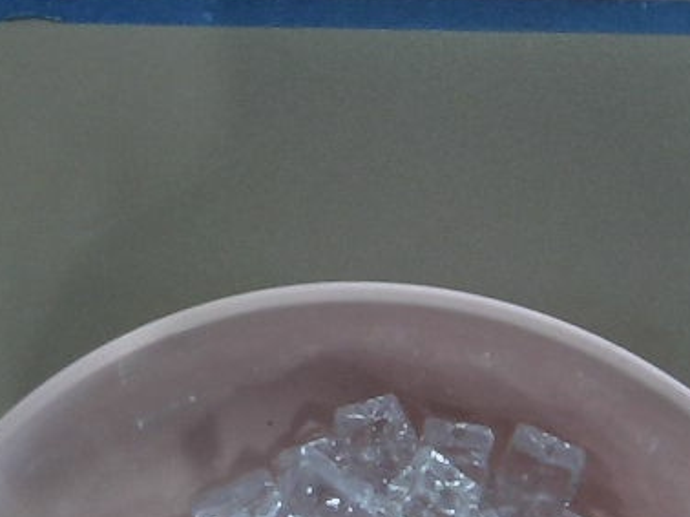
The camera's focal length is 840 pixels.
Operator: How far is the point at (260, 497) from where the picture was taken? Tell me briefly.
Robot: In this image, the depth of the point at (260, 497) is roughly 21.9 centimetres.
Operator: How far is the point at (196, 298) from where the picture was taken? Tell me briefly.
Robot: In this image, the depth of the point at (196, 298) is roughly 25.6 centimetres.
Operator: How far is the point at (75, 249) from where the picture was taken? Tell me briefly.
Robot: In this image, the depth of the point at (75, 249) is roughly 25.9 centimetres.
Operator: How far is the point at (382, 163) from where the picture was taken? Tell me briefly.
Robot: In this image, the depth of the point at (382, 163) is roughly 25.3 centimetres.
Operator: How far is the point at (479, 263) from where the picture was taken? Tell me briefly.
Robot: In this image, the depth of the point at (479, 263) is roughly 25.0 centimetres.
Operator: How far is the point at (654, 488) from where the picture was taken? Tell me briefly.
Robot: In this image, the depth of the point at (654, 488) is roughly 19.7 centimetres.
